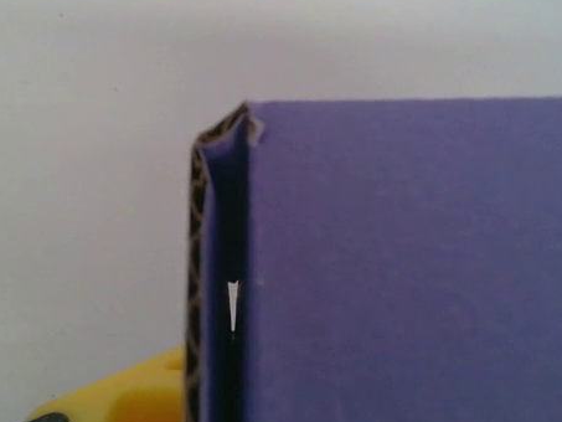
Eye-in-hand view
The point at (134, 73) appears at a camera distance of 28 cm.
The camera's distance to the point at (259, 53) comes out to 32 cm.
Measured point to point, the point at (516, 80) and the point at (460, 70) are 6 cm apart.
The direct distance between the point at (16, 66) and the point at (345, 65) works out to 22 cm.
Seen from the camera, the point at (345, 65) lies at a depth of 35 cm.
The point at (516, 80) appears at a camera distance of 42 cm.
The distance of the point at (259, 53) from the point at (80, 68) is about 12 cm.
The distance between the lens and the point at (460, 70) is 40 cm.
